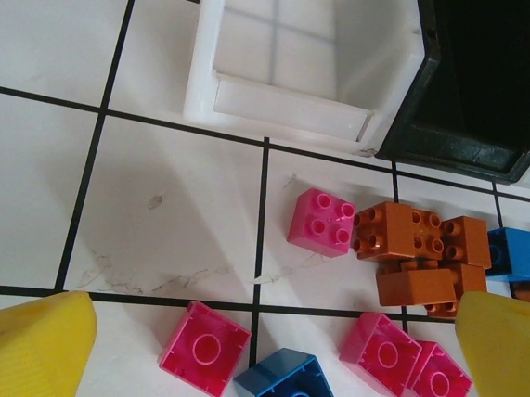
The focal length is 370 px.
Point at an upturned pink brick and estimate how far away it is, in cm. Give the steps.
Pixel: (204, 349)
Edges: (173, 332), (236, 366)
Size in pixels = √((236 - 173)² + (366 - 332)²) = 72 px
Physical size ≈ 3.4 cm
Distance from the camera = focal length × physical size / size in pixels = 370 × 3.4 / 72 = 17.5 cm
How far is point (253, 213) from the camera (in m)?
0.221
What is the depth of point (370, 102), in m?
0.225
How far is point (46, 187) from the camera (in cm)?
18.6
